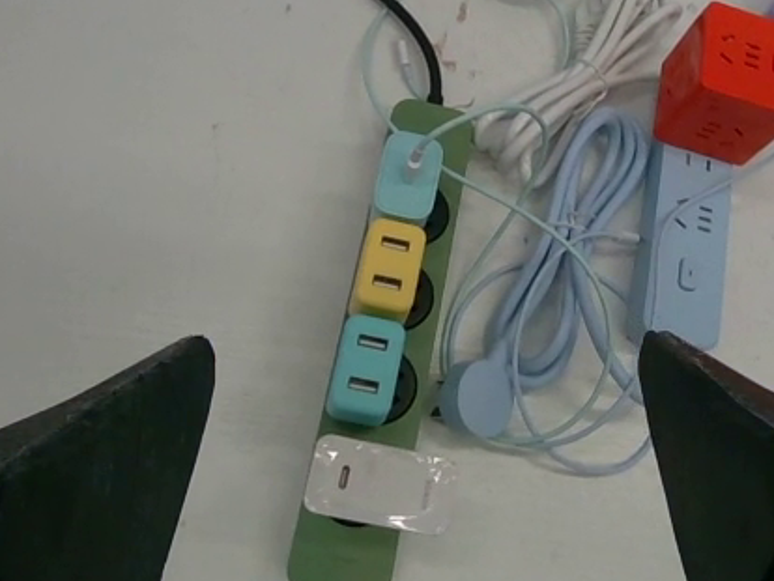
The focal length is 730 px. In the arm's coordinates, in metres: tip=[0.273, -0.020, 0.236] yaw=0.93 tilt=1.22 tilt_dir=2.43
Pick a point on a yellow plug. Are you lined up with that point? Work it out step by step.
Yellow plug: at (391, 258)
Where the gripper would land if lowered vertically: (376, 425)
Offset right in the picture ≈ 0.004 m
Offset up in the picture ≈ 0.069 m
Picture right, in the arm's axes = (cos(yaw), sin(yaw)) = (cos(0.93), sin(0.93)) = (0.598, 0.802)
Picture up, in the arm's axes = (-sin(yaw), cos(yaw)) = (-0.802, 0.598)
Move = offset right × picture right + offset up × picture up = 0.004 × (0.598, 0.802) + 0.069 × (-0.802, 0.598) = (-0.053, 0.044) m
New position = tip + move = (0.273, -0.020) + (-0.053, 0.044) = (0.220, 0.024) m
Length of the move = √((-0.053)² + 0.044²) = 0.069 m
Lined up (within 0.02 m)? 0.069 ≥ 0.02, so no
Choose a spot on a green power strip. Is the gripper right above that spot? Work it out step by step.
Green power strip: at (341, 563)
Where the gripper would land if lowered vertically: (376, 425)
Offset right in the picture ≈ -0.011 m
Offset up in the picture ≈ -0.054 m
Picture right, in the arm's axes = (cos(yaw), sin(yaw)) = (cos(0.93), sin(0.93)) = (0.598, 0.802)
Picture up, in the arm's axes = (-sin(yaw), cos(yaw)) = (-0.802, 0.598)
Move = offset right × picture right + offset up × picture up = -0.011 × (0.598, 0.802) + (-0.054) × (-0.802, 0.598) = (0.037, -0.041) m
New position = tip + move = (0.273, -0.020) + (0.037, -0.041) = (0.310, -0.061) m
Length of the move = √(0.037² + (-0.041)²) = 0.055 m
Lined up (within 0.02 m)? 0.055 ≥ 0.02, so no
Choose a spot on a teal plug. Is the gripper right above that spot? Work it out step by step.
Teal plug: at (363, 376)
Where the gripper would land if lowered vertically: (376, 425)
Offset right in the picture ≈ -0.007 m
Offset up in the picture ≈ 0.019 m
Picture right, in the arm's axes = (cos(yaw), sin(yaw)) = (cos(0.93), sin(0.93)) = (0.598, 0.802)
Picture up, in the arm's axes = (-sin(yaw), cos(yaw)) = (-0.802, 0.598)
Move = offset right × picture right + offset up × picture up = -0.007 × (0.598, 0.802) + 0.019 × (-0.802, 0.598) = (-0.019, 0.006) m
New position = tip + move = (0.273, -0.020) + (-0.019, 0.006) = (0.254, -0.014) m
Length of the move = √((-0.019)² + 0.006²) = 0.01992 m
Lined up (within 0.02 m)? 0.01992 < 0.02, so yes
